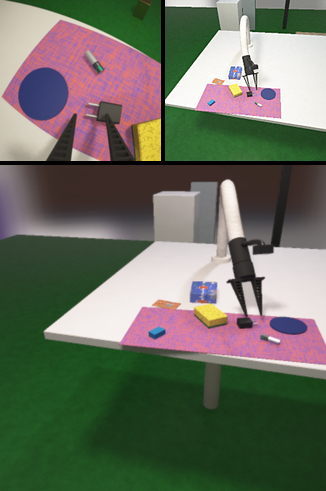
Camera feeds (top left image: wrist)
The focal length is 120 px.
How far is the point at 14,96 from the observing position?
206mm

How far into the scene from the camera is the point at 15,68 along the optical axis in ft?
0.76

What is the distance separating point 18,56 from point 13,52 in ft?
0.08

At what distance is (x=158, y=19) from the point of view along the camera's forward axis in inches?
59.63

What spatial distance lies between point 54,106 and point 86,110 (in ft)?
0.19

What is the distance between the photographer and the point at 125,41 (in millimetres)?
1323

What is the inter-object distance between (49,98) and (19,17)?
0.951ft

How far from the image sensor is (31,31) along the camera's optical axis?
0.874 feet

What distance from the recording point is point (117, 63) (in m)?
0.22

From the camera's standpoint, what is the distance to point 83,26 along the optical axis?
0.867 feet

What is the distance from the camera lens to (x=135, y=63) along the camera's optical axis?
0.22m

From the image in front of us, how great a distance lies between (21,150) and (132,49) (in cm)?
31.2

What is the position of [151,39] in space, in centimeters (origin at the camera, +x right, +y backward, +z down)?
(99.7, -133.8, -58.0)

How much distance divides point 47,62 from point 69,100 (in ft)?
0.29

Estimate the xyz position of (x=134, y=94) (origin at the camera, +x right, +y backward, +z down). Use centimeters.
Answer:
(10.1, -19.9, 2.6)

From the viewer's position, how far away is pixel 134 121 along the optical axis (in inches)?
7.13

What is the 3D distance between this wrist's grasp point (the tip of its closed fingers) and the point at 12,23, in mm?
351

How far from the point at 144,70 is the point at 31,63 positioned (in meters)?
0.24

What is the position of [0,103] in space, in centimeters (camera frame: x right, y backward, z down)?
(-17.4, -20.3, 4.9)
